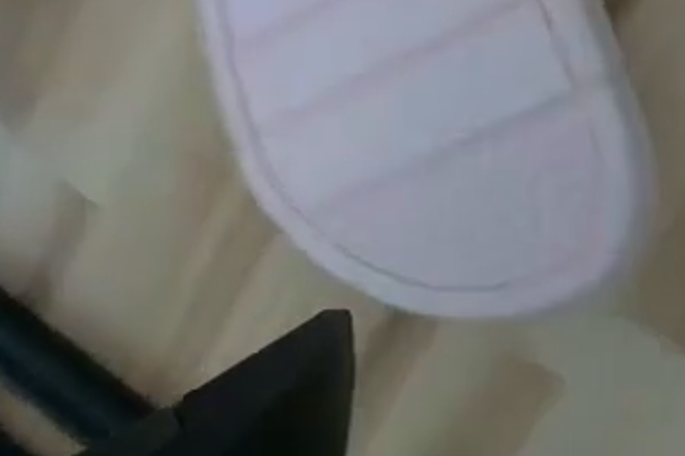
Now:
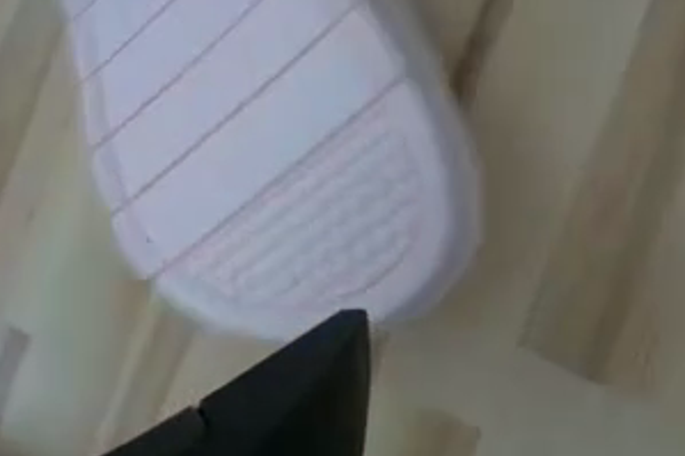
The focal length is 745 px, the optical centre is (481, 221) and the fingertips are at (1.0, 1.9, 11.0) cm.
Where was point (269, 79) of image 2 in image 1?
[442, 38]
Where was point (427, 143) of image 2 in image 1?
[618, 149]
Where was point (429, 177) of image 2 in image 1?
[614, 185]
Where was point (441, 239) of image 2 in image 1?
[611, 249]
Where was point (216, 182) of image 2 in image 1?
[366, 138]
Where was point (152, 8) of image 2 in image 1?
out of view
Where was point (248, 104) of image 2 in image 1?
[415, 56]
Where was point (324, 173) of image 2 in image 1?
[497, 155]
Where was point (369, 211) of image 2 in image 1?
[541, 205]
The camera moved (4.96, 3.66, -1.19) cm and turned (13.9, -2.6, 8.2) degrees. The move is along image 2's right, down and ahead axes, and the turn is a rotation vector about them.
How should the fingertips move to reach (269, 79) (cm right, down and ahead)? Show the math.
Same point in image 1: (442, 38)
Lens distortion: small
Without the rotation = (442, 38) rotated by (-13.9, 2.6, -8.2) degrees = (464, 227)
Parallax in x = 464 − 269 = 195 px
Pixels from centre = 464 − 481 = -17 px
Depth = (focal length × move right − pixels from centre × move ahead) ÷ parallax = (745 × 4.96 − (-17) × (-1.19)) ÷ 195 = (3695.2 − 20.23) ÷ 195 = 3674.97 ÷ 195 = 18.8 cm
Right of the camera = (x − centre x) × depth ÷ focal length = (269 − 481) × 18.8 ÷ 745 = -5.3 cm
Down from the camera = (y − centre y) × depth ÷ focal length = (79 − 221) × 18.8 ÷ 745 = -3.6 cm
Offset = (right, down, depth) − fingertips = (-5.3, -3.6, 18.8) − (1.0, 1.9, 11.0) = (-6.3, -5.5, 7.8) cm
Between the fingers? no
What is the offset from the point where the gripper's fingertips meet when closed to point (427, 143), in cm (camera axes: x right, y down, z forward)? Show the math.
Same point in image 1: (618, 149)
Lens distortion: small
Without the rotation = (618, 149) rotated by (-13.9, 2.6, -8.2) degrees = (655, 309)
Parallax in x = 655 − 427 = 228 px
Pixels from centre = 655 − 481 = 174 px
Depth = (focal length × move right − pixels from centre × move ahead) ÷ parallax = (745 × 4.96 − 174 × (-1.19)) ÷ 228 = (3695.2 − (-207.06)) ÷ 228 = 3902.26 ÷ 228 = 17.1 cm
Right of the camera = (x − centre x) × depth ÷ focal length = (427 − 481) × 17.1 ÷ 745 = -1.2 cm
Down from the camera = (y − centre y) × depth ÷ focal length = (143 − 221) × 17.1 ÷ 745 = -1.8 cm
Offset = (right, down, depth) − fingertips = (-1.2, -1.8, 17.1) − (1.0, 1.9, 11.0) = (-2.2, -3.7, 6.1) cm
Between the fingers? no
